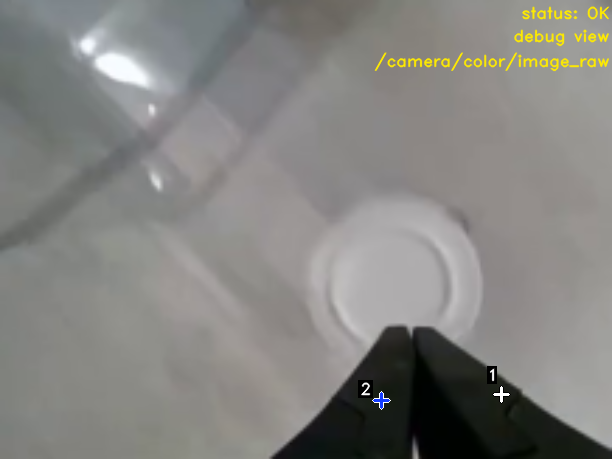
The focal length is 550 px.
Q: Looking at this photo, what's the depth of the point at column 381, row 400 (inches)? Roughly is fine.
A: 3in
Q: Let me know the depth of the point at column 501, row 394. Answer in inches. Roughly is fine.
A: 3in
